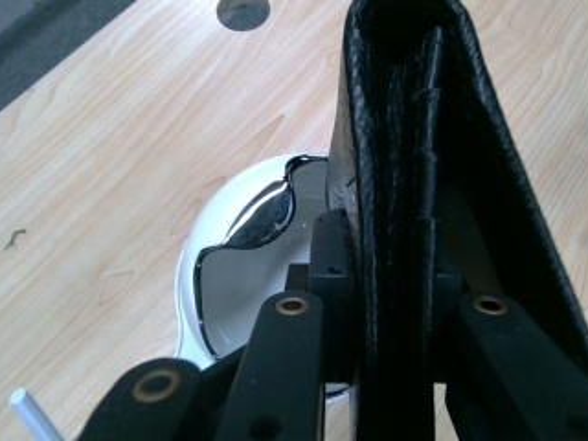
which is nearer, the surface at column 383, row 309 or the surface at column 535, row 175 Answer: the surface at column 383, row 309
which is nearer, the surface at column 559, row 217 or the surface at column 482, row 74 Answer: the surface at column 482, row 74
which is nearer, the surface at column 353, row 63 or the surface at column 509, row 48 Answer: the surface at column 353, row 63
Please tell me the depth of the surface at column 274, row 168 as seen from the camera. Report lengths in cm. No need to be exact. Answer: about 20cm
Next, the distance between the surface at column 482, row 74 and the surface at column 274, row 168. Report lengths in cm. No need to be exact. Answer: about 13cm
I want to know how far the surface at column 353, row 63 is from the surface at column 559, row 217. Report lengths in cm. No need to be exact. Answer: about 29cm
